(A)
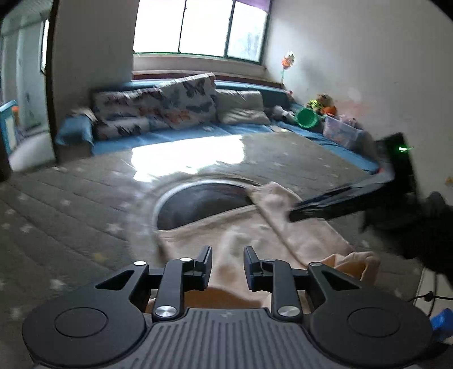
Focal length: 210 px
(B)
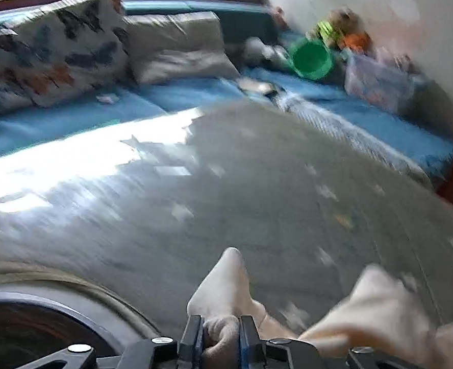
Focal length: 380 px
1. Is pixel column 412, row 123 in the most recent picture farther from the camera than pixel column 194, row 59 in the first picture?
no
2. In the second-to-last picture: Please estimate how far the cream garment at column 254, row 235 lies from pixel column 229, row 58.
9.7 feet
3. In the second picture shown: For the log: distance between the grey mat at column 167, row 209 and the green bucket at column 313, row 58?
6.3 feet
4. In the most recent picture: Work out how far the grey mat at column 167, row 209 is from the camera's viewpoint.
1.3 feet
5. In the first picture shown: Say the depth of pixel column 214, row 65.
7.6 feet
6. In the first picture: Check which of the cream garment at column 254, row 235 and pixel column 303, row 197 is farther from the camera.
pixel column 303, row 197
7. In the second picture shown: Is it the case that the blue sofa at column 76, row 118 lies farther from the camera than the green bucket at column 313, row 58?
no
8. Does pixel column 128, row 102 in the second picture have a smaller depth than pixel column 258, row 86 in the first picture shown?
yes
